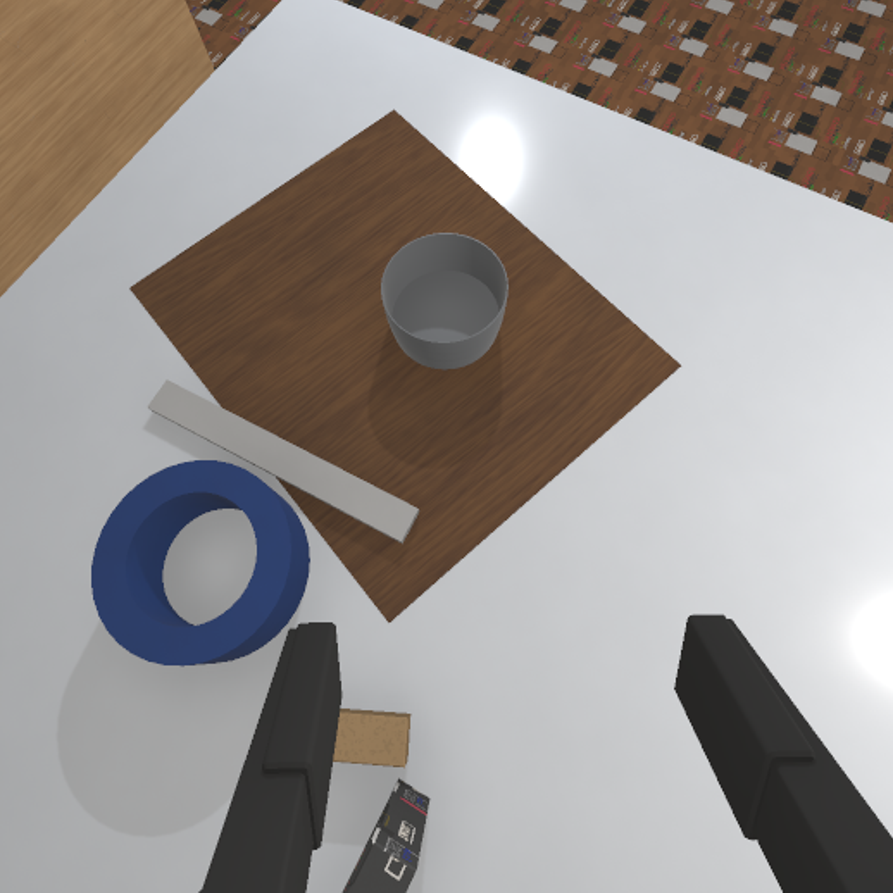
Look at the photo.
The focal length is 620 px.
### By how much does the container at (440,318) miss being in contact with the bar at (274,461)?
approx. 9.3 cm

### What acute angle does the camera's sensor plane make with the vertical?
approx. 73 deg

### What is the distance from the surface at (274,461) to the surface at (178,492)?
approx. 6.6 cm

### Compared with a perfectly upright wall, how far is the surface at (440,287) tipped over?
approx. 90 deg

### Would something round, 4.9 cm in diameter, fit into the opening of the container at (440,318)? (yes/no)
yes

